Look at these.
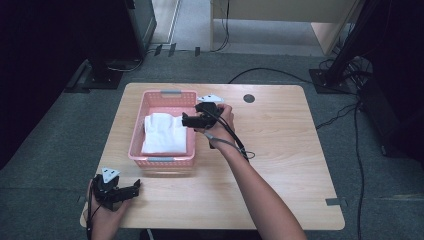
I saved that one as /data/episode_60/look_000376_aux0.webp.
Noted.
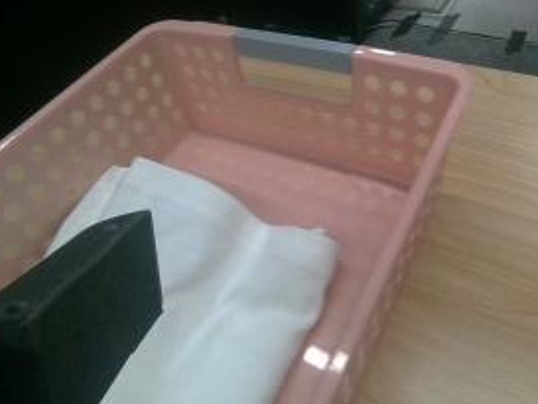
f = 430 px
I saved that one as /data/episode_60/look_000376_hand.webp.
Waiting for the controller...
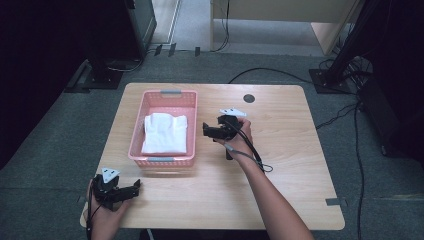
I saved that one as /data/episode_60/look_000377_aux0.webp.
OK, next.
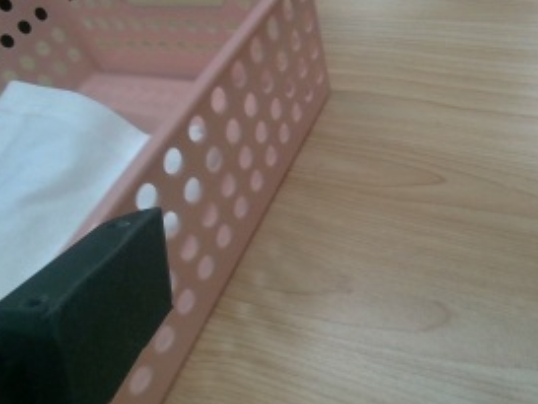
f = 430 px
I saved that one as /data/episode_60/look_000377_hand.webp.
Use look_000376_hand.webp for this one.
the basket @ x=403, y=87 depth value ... 214 mm
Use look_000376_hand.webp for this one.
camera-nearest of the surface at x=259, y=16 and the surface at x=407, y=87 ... the surface at x=407, y=87
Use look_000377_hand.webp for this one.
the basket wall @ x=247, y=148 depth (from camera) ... 182 mm
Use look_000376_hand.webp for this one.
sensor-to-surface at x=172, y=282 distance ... 218 mm
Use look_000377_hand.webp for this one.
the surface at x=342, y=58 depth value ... 266 mm
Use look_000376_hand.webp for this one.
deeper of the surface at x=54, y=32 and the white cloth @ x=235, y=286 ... the surface at x=54, y=32
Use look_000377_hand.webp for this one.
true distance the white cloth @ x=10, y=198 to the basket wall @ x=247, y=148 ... 117 mm
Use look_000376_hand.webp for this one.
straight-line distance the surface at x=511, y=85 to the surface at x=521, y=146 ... 65 mm
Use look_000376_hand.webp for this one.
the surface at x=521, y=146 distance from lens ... 257 mm
